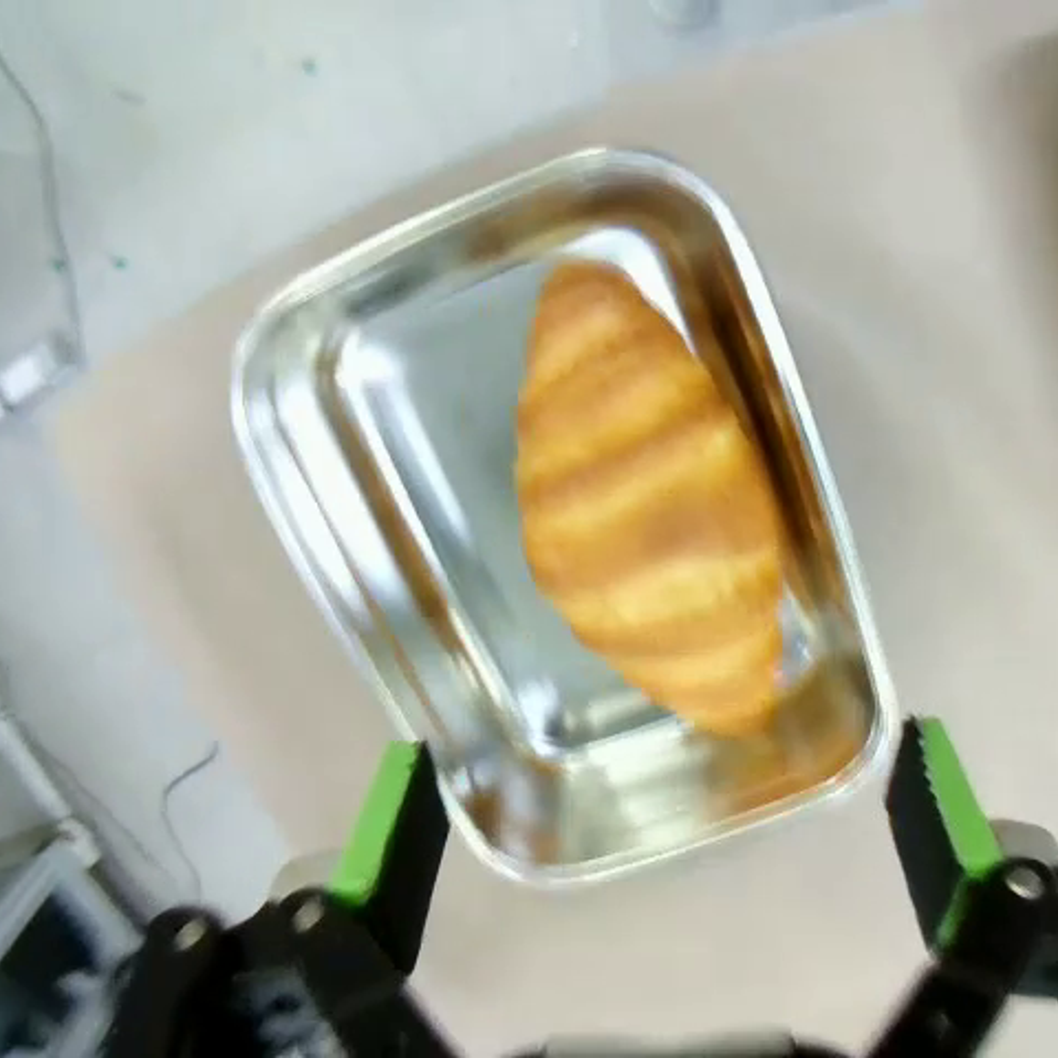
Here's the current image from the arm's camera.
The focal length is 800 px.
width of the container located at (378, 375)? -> 12.8cm
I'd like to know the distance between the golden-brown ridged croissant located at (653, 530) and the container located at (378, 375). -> 9.9cm
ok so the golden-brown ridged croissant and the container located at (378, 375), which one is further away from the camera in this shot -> The container
